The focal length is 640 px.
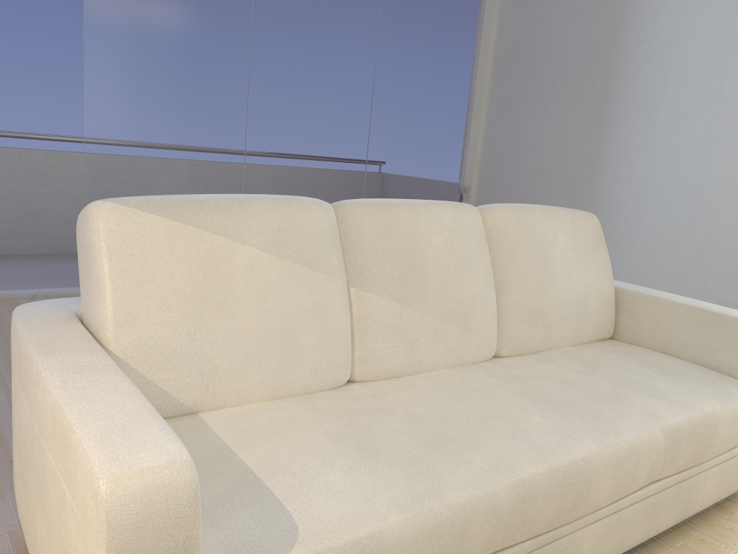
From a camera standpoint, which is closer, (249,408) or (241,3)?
(249,408)

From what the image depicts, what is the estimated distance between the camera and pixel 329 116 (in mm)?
4512

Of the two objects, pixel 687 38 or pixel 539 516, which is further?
pixel 687 38

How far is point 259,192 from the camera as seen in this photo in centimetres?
431

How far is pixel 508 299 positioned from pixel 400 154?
3069mm

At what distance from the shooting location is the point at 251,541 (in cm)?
101

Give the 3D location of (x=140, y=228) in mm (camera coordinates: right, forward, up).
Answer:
(-501, 1399, 107)

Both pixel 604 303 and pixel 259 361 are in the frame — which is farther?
pixel 604 303

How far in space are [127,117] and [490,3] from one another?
305 cm

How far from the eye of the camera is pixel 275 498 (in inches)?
44.3

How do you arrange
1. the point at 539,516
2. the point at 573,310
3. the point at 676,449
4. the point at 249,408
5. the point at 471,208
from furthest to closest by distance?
the point at 573,310, the point at 471,208, the point at 676,449, the point at 249,408, the point at 539,516

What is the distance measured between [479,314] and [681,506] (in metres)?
0.77

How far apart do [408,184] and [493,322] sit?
3182 millimetres

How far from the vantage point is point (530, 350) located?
2131 millimetres

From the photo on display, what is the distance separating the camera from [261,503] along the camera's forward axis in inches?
43.5

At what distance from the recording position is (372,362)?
174 centimetres

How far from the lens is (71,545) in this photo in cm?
94

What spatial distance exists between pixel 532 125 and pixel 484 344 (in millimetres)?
3398

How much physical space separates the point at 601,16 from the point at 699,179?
1.37 metres

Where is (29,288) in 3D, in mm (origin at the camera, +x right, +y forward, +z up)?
(-1946, 3667, -64)

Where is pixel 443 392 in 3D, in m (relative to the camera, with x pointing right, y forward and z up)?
(0.20, 1.69, -0.31)

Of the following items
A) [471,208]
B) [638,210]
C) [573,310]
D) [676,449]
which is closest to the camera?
[676,449]

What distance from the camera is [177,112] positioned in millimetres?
3877
